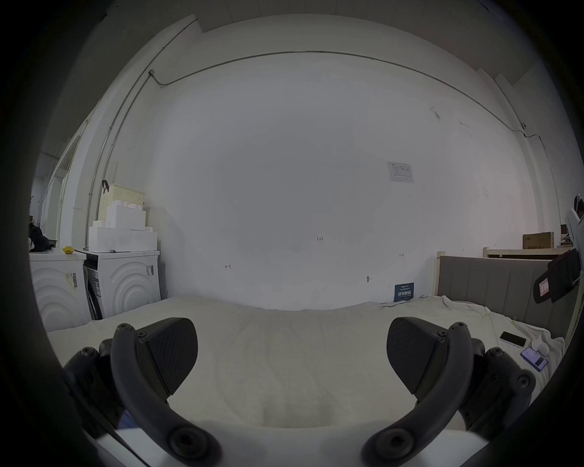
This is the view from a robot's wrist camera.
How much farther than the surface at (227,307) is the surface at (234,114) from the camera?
About 23.3 cm further away.
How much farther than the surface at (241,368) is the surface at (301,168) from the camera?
About 73.2 cm further away.
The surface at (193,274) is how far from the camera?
117.1 cm from the camera.
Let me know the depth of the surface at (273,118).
About 120.4 cm from the camera.
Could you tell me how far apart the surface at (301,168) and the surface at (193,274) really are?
approx 113.3 cm
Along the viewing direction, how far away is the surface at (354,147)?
114.9 cm or so.
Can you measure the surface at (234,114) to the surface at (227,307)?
Approximately 155.7 cm.
